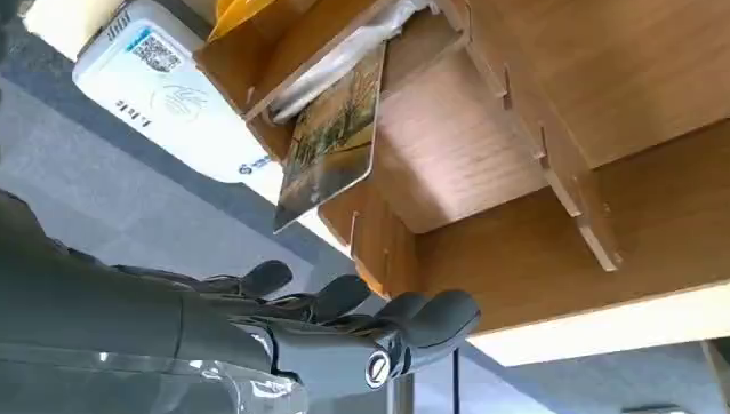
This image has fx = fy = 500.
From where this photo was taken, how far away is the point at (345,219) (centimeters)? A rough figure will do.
Looks like 26 centimeters.
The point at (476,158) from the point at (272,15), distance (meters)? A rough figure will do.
About 0.12 meters, straight-line.
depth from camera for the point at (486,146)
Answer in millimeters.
Approximately 253 millimeters.
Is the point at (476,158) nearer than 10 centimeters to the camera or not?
no
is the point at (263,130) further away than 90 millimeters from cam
yes
